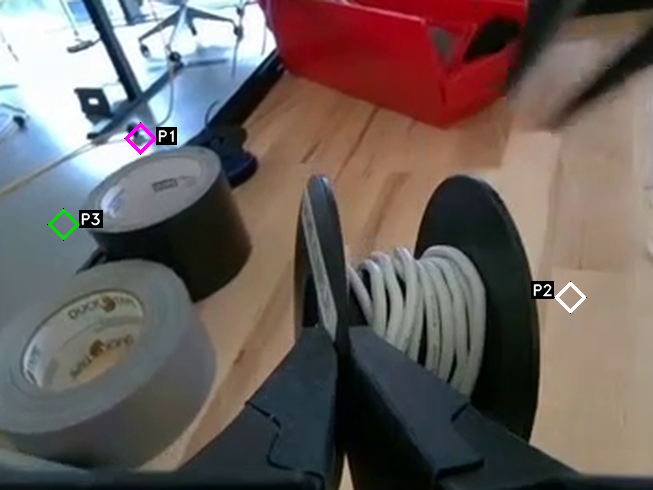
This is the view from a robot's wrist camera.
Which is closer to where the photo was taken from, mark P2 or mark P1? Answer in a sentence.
Mark P2 and mark P1 differ in depth, and the closer of them is mark P2.
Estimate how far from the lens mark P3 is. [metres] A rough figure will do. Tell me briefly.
Mark P3 is at a depth of 2.3 meters.
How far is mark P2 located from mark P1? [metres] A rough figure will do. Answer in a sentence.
Taking depth into account, mark P2 and mark P1 are 2.6 meters apart.
